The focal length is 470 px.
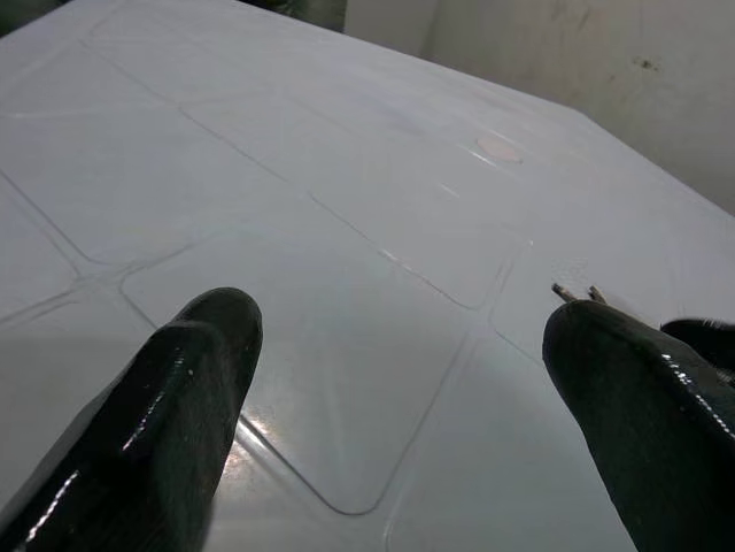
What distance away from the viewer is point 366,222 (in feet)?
0.794

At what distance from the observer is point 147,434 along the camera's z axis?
5.8 cm

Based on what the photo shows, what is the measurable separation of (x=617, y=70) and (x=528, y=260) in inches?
33.45

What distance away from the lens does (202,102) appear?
299mm

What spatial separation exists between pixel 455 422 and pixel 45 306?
0.131 metres

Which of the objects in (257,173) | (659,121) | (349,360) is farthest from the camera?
(659,121)

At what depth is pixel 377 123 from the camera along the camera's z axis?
0.388 m

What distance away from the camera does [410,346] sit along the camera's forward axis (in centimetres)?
17.4

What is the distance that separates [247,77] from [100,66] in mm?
112

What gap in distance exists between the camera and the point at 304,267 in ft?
0.632

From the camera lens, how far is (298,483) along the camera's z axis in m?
0.119

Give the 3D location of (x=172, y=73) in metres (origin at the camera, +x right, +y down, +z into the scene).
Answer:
(-0.144, -0.144, 0.329)

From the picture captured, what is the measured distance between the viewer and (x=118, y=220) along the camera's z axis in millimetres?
176

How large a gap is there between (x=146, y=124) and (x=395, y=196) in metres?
0.144

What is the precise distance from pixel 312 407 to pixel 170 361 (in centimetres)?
7.6

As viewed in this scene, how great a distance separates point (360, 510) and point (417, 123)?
37.1cm

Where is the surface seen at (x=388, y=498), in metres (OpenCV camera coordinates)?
(0.004, 0.061, 0.125)

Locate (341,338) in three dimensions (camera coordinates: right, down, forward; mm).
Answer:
(-11, 23, 165)

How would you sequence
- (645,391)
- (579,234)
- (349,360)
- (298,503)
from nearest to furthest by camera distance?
(645,391)
(298,503)
(349,360)
(579,234)

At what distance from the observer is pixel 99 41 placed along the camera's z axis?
1.091ft

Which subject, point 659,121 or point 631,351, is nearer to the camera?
point 631,351

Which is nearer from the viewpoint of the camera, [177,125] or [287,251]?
[287,251]

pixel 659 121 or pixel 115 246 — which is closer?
pixel 115 246
